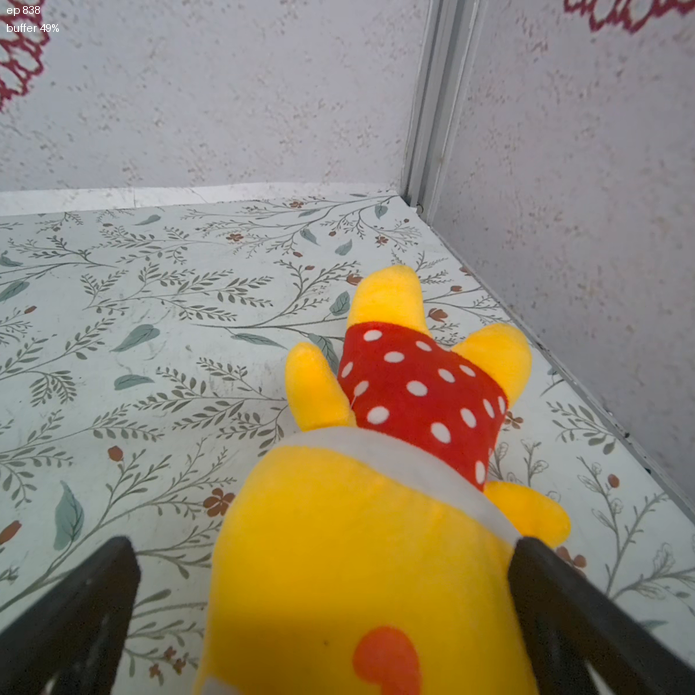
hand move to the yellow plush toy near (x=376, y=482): 0.014 m to the right, then 0.006 m up, then 0.019 m forward
